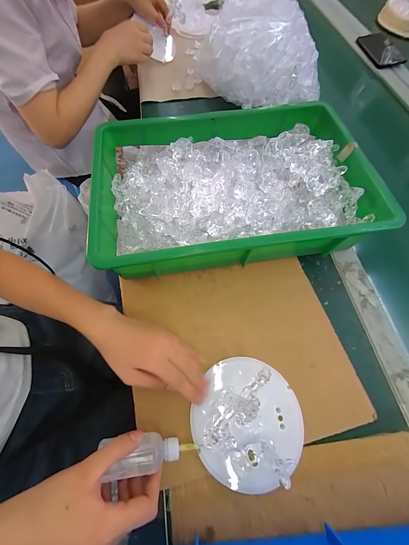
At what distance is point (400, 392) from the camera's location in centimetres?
32.8

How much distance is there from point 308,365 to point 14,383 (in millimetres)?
409

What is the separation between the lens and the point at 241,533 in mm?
267

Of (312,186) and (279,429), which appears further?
(312,186)

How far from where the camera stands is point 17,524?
0.647 feet

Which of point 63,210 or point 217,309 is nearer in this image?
point 217,309

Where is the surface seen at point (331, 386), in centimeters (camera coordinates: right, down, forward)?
(16.0, 14.2, 32.2)

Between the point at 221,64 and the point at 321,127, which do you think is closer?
the point at 321,127

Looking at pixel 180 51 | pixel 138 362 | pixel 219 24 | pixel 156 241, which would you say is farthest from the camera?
pixel 180 51

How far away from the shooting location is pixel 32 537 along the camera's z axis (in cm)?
19.4

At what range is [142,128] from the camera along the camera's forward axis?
1.238 ft

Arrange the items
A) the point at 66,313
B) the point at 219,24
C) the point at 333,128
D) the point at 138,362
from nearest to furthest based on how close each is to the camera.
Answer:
the point at 138,362 → the point at 66,313 → the point at 333,128 → the point at 219,24

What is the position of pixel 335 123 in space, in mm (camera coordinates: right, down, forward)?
(219, -257, 384)

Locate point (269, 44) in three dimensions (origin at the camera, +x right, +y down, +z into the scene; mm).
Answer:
(115, -416, 388)

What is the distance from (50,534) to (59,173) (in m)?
0.755

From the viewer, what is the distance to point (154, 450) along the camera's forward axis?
266 millimetres

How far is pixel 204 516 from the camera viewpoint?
0.271 m

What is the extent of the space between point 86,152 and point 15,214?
0.329 m

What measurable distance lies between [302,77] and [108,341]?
2.120ft

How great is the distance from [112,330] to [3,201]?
72.9 centimetres

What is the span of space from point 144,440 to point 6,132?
73.9cm

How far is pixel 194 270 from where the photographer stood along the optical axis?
0.366 m

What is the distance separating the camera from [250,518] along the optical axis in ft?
0.893
